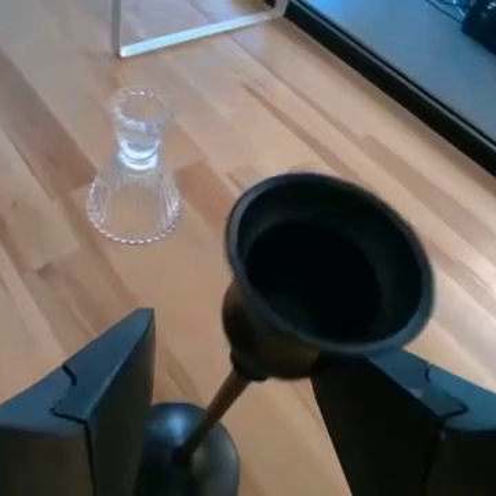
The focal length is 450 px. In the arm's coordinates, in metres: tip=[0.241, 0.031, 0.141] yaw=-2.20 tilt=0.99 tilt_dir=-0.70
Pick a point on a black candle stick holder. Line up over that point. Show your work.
Black candle stick holder: at (325, 277)
Spot straight below the gripper: (240, 324)
Gap right in the picture: about 0.012 m
Gap up in the picture: about -0.003 m
Picture right, in the arm's axes = (cos(yaw), sin(yaw)) = (cos(-2.20), sin(-2.20)) = (-0.589, -0.808)
Picture up, in the arm's axes = (-sin(yaw), cos(yaw)) = (0.808, -0.589)
Move = gap right * picture right + gap up * picture up = 0.012 * (-0.589, -0.808) + (-0.003) * (0.808, -0.589) = (-0.009, -0.008) m
New position = tip + move = (0.241, 0.031) + (-0.009, -0.008) = (0.232, 0.023) m
Distance to move = sqrt((-0.009)^2 + (-0.008)^2) = 0.012 m
Lined up before the move (within 0.02 m)? 0.012 < 0.02, so yes
